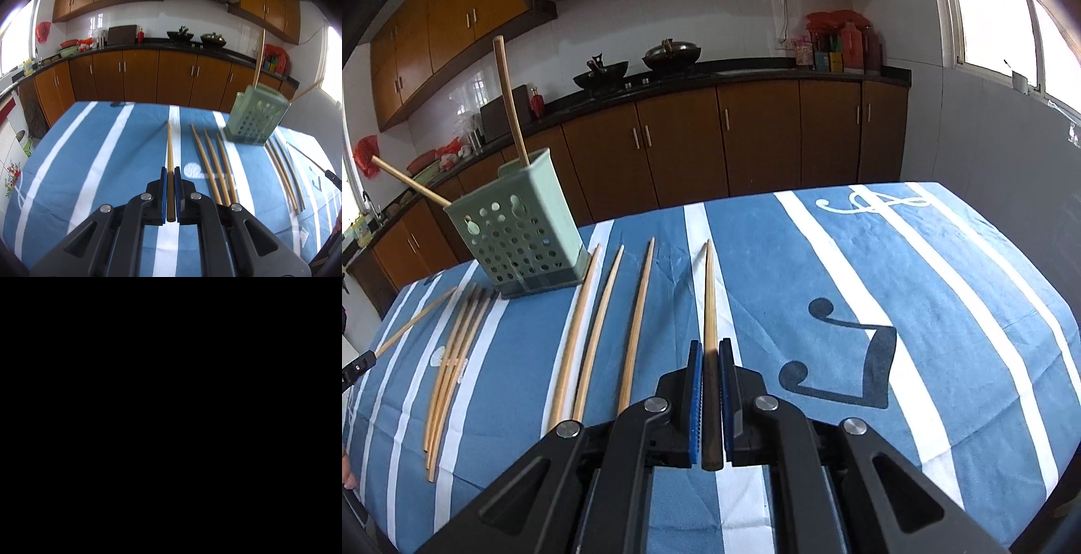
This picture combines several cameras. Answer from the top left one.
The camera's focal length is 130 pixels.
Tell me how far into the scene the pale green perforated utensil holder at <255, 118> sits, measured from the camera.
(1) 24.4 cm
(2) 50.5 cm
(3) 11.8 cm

(1) 24.4 cm

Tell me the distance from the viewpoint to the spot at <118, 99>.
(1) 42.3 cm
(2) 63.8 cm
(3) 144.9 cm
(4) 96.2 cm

(3) 144.9 cm

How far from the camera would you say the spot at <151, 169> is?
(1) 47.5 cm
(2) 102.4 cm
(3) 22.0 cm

(3) 22.0 cm

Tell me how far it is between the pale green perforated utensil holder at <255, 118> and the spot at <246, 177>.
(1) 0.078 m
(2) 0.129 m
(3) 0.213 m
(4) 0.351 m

(2) 0.129 m

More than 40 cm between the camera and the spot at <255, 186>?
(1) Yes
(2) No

(2) No

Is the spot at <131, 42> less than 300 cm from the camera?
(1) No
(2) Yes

(2) Yes

